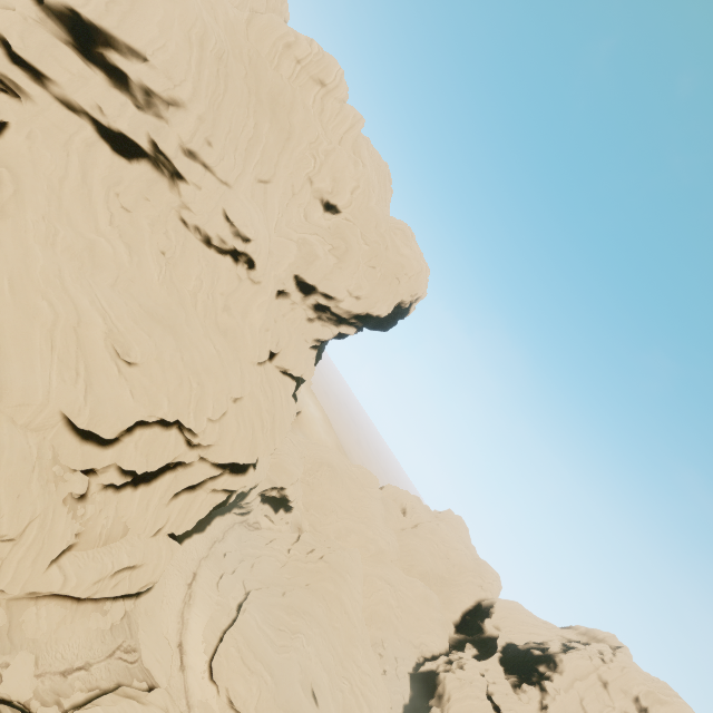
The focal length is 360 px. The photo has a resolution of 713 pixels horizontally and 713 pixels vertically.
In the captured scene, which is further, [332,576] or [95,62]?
[332,576]

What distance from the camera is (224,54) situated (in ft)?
95.1

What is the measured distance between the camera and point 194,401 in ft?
91.3

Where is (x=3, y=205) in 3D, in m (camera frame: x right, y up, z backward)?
(-22.78, 9.75, -23.03)

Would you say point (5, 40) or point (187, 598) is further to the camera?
point (187, 598)

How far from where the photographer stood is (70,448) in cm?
2323

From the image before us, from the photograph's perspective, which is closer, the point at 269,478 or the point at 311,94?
the point at 311,94

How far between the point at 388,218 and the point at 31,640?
5011cm

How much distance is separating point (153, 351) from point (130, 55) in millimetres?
20985

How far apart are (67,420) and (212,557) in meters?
31.1

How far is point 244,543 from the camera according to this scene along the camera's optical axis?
2040 inches

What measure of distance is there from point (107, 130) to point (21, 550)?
96.2 feet

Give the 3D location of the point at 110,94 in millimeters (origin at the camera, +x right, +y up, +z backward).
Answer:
(-18099, 19330, -26266)

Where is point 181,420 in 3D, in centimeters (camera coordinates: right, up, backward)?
(-1330, -485, -2702)

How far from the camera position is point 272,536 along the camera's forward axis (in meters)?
55.7

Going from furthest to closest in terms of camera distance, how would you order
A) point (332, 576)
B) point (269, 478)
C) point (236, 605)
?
point (269, 478) → point (332, 576) → point (236, 605)

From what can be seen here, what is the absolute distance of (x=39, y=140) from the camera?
2530cm

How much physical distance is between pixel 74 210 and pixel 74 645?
3118 centimetres

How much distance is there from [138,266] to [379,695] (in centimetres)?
5674

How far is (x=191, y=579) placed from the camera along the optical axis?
3994 centimetres

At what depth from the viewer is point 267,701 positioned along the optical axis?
3550 centimetres

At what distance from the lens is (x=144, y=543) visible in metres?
29.0

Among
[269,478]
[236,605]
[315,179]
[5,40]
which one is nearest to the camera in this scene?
[5,40]
